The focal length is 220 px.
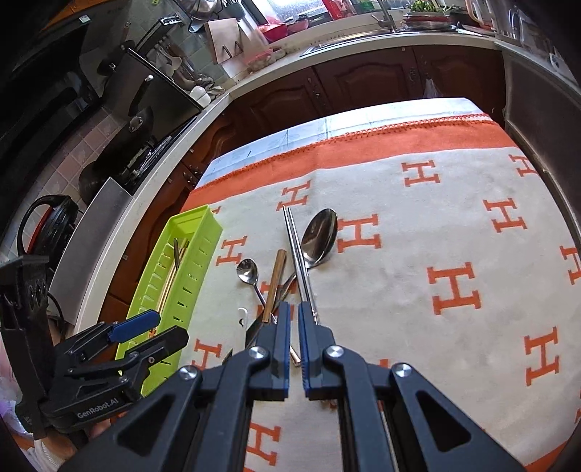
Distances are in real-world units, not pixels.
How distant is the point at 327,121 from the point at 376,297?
378 millimetres

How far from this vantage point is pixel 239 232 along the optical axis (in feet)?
1.04

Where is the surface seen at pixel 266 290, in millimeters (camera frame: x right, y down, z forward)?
(-27, 44, 240)

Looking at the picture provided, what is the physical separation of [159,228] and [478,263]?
2.021 feet

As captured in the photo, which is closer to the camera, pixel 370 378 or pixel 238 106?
pixel 370 378

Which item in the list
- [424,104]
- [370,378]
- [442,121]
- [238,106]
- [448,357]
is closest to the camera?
[370,378]

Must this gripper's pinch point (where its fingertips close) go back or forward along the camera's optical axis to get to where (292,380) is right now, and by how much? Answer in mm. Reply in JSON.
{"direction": "forward", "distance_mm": 44}

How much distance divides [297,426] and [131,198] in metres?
0.58

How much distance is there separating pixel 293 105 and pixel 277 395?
0.89m

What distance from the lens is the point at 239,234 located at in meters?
0.31

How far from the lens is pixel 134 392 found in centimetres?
8.3

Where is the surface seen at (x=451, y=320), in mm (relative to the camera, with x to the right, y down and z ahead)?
(130, 57, 139)

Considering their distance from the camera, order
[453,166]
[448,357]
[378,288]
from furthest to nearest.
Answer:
1. [453,166]
2. [378,288]
3. [448,357]

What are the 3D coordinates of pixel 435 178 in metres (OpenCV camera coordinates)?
(0.170, -0.084, 0.214)

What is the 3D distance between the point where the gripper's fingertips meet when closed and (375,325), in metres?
0.08

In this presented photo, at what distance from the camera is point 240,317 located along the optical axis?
0.774 ft

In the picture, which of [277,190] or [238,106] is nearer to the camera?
[277,190]

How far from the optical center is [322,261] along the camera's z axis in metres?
0.23

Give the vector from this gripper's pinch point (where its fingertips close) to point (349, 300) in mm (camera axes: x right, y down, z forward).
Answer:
(51, 9, 63)

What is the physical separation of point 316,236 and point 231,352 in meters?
0.15

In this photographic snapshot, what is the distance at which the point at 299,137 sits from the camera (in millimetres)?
405

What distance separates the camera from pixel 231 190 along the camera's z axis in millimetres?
396

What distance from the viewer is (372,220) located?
0.23 metres

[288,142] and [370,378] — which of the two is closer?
[370,378]

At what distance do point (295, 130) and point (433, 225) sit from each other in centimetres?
36.5

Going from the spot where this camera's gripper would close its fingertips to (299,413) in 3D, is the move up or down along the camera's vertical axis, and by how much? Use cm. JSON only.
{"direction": "down", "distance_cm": 10.3}

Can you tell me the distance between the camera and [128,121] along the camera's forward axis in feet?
1.51
